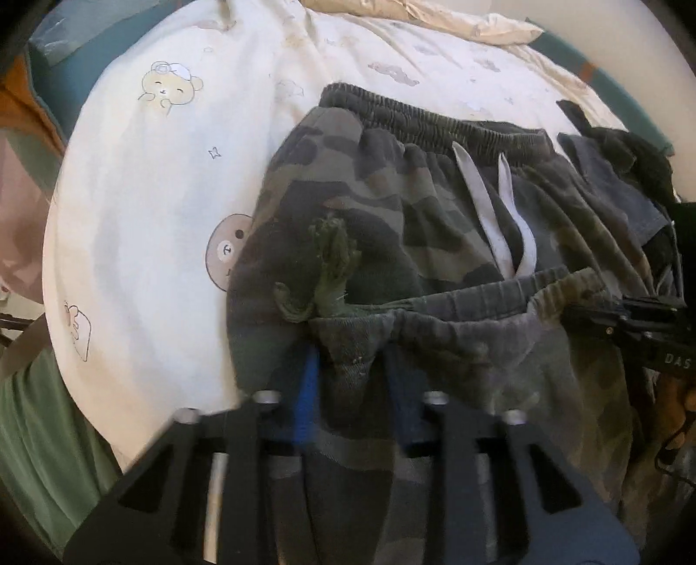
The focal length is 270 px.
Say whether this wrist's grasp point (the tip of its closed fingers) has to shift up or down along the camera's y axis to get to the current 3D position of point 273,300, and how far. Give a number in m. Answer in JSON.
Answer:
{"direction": "up", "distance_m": 0.025}

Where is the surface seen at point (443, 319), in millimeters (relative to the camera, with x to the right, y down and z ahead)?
(44, 18, 120)

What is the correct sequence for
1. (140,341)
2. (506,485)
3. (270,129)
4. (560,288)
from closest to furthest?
(506,485) < (140,341) < (560,288) < (270,129)

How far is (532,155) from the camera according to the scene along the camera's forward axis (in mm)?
206

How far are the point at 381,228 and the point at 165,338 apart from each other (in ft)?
0.380

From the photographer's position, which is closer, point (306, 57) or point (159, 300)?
point (159, 300)

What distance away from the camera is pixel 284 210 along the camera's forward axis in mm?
121

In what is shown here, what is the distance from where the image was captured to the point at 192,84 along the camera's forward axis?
13.2 cm

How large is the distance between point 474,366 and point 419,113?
0.585 feet

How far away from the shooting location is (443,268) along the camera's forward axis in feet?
0.453

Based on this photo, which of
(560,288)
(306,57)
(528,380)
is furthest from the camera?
(306,57)

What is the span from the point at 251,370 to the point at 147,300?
6.1 cm

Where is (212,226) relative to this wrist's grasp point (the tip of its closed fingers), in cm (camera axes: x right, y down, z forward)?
(-7.4, -6.4, 0.1)

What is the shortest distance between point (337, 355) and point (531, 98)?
1.863ft

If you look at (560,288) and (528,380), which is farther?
(560,288)

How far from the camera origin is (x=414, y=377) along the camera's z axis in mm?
91

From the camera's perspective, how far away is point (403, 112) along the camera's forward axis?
0.550ft

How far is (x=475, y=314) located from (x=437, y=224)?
2.20 inches

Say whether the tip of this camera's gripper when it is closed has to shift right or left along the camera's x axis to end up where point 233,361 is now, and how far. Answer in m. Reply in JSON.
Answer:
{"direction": "left", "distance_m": 0.054}

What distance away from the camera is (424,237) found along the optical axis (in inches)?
5.66

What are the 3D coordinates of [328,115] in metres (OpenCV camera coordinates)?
(-0.013, -0.103, 0.145)

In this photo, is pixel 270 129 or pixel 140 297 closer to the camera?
pixel 140 297

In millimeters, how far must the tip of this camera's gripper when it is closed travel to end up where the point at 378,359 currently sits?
27

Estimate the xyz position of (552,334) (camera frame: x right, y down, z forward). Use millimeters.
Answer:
(129, 34, 132)

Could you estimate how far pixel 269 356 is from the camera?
0.112 m

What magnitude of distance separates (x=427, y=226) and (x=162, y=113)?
7.30 inches

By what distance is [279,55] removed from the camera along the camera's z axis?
0.211m
